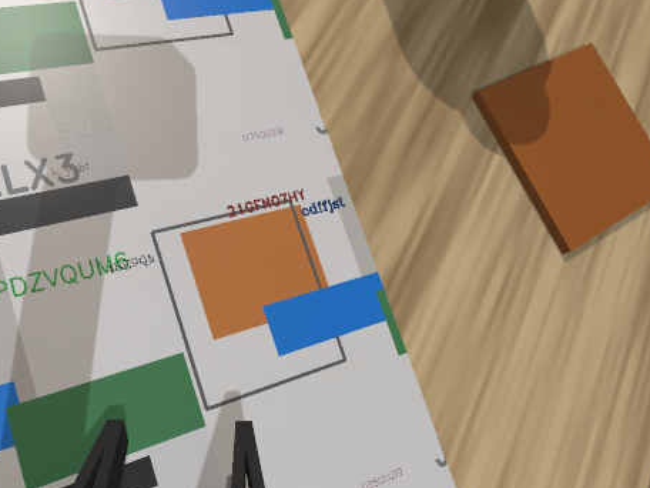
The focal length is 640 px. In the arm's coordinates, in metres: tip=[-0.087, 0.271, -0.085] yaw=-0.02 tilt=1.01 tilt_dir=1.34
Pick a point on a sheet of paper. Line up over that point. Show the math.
Sheet of paper: pixel (97, 267)
Spot straight below the gripper: (173, 431)
Error right in the picture ≈ -0.020 m
Error up in the picture ≈ 0.037 m
Picture right, in the arm's axes = (cos(yaw), sin(yaw)) = (cos(-0.02), sin(-0.02)) = (1.000, -0.020)
Picture up, in the arm's axes = (-sin(yaw), cos(yaw)) = (0.020, 1.000)
Move = error right × picture right + error up × picture up = -0.020 × (1.000, -0.020) + 0.037 × (0.020, 1.000) = (-0.019, 0.037) m
Goal = tip + move = (-0.087, 0.271) + (-0.019, 0.037) = (-0.106, 0.308) m
Length of the move = √((-0.019)² + 0.037²) = 0.042 m
Lined up before the move (within 0.02 m)? 0.042 ≥ 0.02, so no
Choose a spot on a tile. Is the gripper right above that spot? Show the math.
Tile: pixel (575, 146)
Spot straight below the gripper: (173, 431)
Error right in the picture ≈ 0.124 m
Error up in the picture ≈ 0.090 m
Picture right, in the arm's axes = (cos(yaw), sin(yaw)) = (cos(-0.02), sin(-0.02)) = (1.000, -0.020)
Picture up, in the arm's axes = (-sin(yaw), cos(yaw)) = (0.020, 1.000)
Move = error right × picture right + error up × picture up = 0.124 × (1.000, -0.020) + 0.090 × (0.020, 1.000) = (0.126, 0.088) m
Goal = tip + move = (-0.087, 0.271) + (0.126, 0.088) = (0.039, 0.359) m
Length of the move = √(0.126² + 0.088²) = 0.154 m
Lined up (within 0.02 m)? 0.154 ≥ 0.02, so no
